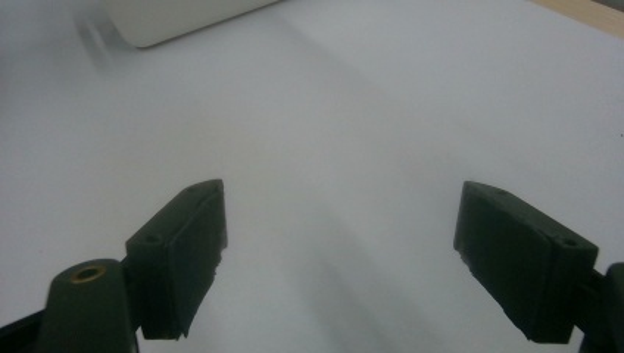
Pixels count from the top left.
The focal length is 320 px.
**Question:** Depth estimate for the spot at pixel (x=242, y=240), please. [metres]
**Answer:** 0.190 metres from the camera.

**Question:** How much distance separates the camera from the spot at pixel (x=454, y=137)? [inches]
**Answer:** 8.9 inches or so.

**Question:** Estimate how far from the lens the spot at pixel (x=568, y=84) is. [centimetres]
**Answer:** I'd estimate 25.0 centimetres.

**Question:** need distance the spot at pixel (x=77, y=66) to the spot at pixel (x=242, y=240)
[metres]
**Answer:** Approximately 0.255 metres.

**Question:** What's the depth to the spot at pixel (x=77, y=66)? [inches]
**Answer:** Its depth is about 11.8 inches.

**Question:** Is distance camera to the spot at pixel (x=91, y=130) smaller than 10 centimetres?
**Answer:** No

